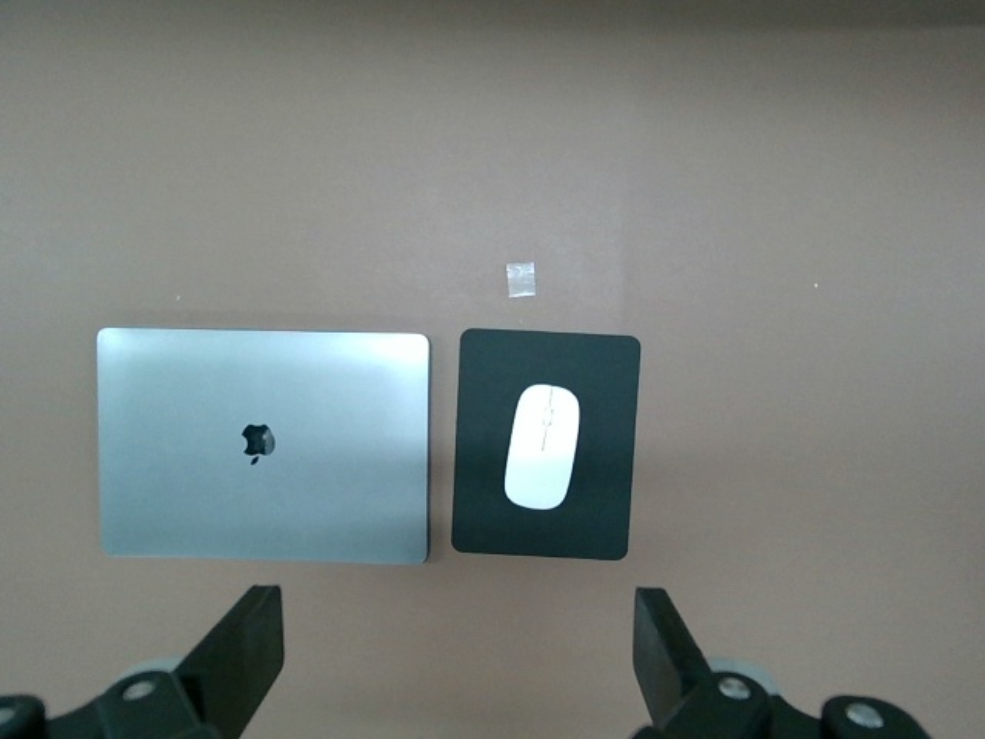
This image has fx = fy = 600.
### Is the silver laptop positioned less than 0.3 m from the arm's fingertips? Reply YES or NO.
NO

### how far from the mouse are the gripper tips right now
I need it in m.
around 0.382 m

